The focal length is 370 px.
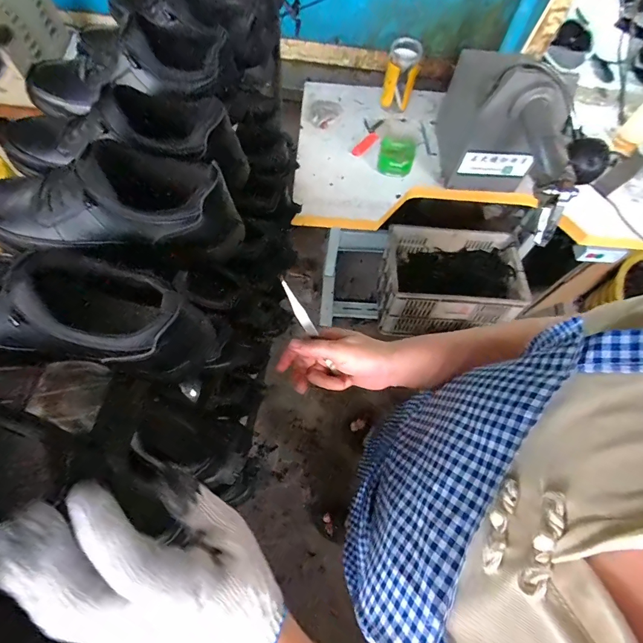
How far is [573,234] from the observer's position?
1.03m

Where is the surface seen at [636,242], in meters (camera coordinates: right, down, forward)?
(0.888, -0.222, 1.030)

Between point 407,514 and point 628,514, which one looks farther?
point 407,514

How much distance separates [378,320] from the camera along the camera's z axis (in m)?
1.74

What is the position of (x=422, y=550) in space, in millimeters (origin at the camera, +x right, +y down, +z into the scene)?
(69, 157, 250)

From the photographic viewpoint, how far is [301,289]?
5.792ft

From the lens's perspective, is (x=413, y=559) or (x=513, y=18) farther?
(x=513, y=18)

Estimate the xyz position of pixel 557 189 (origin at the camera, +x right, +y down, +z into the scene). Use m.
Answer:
(0.434, -0.243, 0.672)

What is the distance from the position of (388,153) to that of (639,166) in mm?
817

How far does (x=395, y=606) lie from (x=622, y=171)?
1406 millimetres

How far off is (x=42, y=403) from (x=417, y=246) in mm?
1581

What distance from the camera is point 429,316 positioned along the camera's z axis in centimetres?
158.8

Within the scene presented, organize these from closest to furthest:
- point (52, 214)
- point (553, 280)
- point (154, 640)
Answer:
point (154, 640)
point (52, 214)
point (553, 280)

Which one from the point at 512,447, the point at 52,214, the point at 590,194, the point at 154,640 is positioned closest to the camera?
the point at 154,640

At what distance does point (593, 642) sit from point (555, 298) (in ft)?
6.40

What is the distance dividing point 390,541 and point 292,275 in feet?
4.99

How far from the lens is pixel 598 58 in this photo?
5.402 feet

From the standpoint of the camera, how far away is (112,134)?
0.38 meters

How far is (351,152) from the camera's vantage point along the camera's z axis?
1.12m

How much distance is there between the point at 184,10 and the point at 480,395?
0.61 meters

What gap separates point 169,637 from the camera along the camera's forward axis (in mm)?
200

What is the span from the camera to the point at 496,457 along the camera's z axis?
0.802 feet
